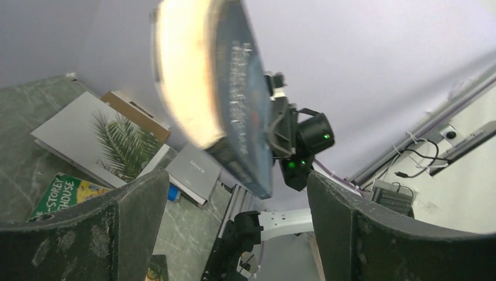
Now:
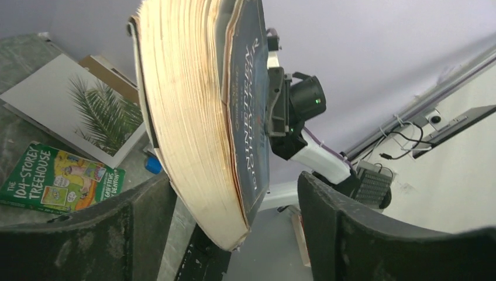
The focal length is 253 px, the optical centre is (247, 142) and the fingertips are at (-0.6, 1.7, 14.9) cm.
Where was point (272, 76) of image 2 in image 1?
[276, 103]
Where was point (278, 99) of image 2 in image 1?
[281, 120]
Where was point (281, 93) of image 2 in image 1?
[284, 117]
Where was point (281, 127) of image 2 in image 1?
[286, 145]
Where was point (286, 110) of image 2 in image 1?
[292, 135]
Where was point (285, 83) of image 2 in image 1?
[290, 111]
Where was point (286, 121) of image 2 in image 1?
[292, 144]
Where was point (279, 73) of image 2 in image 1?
[283, 101]
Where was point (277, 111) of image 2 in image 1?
[282, 131]
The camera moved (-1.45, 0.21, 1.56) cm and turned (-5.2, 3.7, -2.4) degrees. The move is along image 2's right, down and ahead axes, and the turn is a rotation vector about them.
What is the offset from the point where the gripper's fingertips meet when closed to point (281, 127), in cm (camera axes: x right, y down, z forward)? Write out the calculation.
Match in image 1: (286, 145)
Lens distortion: small
Corrected for the turn = (286, 145) rotated by (5.2, -3.7, 2.4) degrees = (270, 123)
Parallax in x = 270 - 281 = -11 px
Pixels from centre = 270 - 247 = 23 px
Depth = (focal length × move right - pixels from centre × move ahead) / parallax = (253 × (-1.45) - 23 × 1.56) / (-11) = (-366.85 - 35.88) / (-11) = -402.73 / (-11) = 36.6 cm
Right of the camera = (x - centre x) × depth / focal length = (281 - 247) × 36.6 / 253 = 4.9 cm
Down from the camera = (y - centre y) × depth / focal length = (127 - 142) × 36.6 / 253 = -2.2 cm
Offset = (right, down, depth) - fingertips = (4.9, -2.2, 36.6) - (-0.6, 1.7, 14.9) = (5.5, -3.9, 21.7) cm
Would the fingertips close on that exact spot? no
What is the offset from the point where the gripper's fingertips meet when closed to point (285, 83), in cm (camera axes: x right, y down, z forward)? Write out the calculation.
Match in image 1: (290, 111)
Lens distortion: small, but the point shifts too little to triangulate reliably
Estimated depth ≈ 36.9 cm
Right of the camera = (x - centre x) × depth / focal length = (285 - 247) × 36.9 / 253 = 5.5 cm
Down from the camera = (y - centre y) × depth / focal length = (83 - 142) × 36.9 / 253 = -8.6 cm
Offset = (right, down, depth) - fingertips = (5.5, -8.6, 36.9) - (-0.6, 1.7, 14.9) = (6.1, -10.3, 22.0) cm
Would the fingertips close on that exact spot? no
